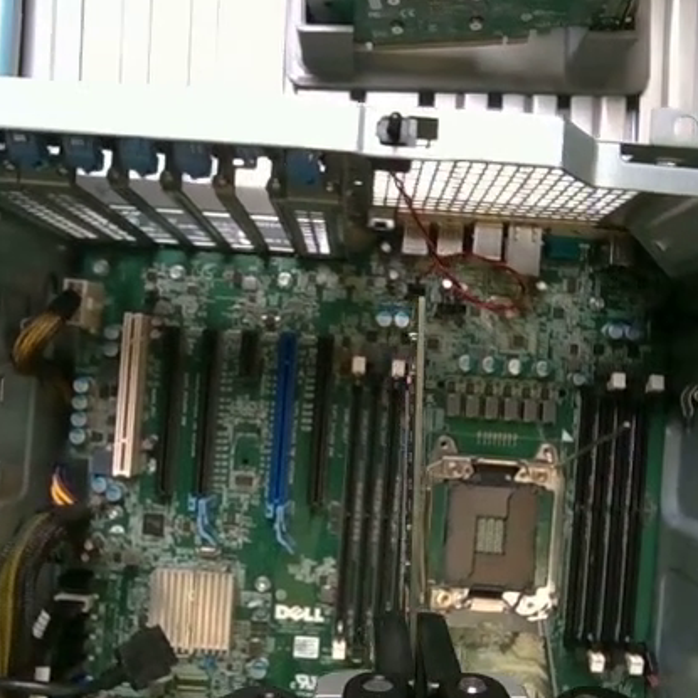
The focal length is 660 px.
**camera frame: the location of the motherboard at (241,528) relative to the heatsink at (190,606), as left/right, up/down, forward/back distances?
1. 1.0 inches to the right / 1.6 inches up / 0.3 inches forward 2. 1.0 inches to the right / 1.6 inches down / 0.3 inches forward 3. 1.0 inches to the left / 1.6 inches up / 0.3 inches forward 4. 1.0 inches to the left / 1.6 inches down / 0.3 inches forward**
1

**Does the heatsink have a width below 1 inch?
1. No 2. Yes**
1

